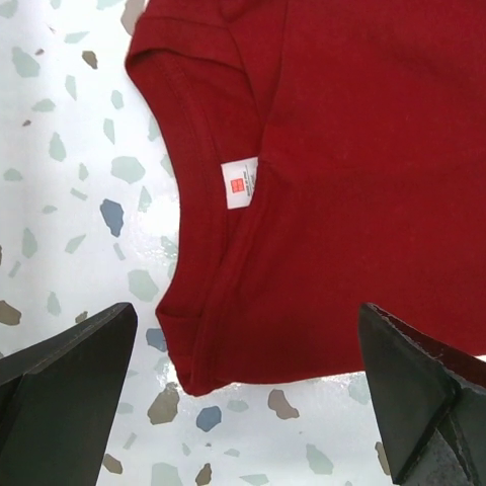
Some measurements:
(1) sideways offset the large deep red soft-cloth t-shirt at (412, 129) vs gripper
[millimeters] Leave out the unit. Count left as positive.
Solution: -85
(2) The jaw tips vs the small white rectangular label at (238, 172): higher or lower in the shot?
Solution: lower
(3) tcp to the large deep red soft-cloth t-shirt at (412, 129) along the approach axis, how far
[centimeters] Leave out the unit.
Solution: 10.1
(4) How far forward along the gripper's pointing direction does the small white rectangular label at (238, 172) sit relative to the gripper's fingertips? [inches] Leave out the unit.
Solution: 3.6
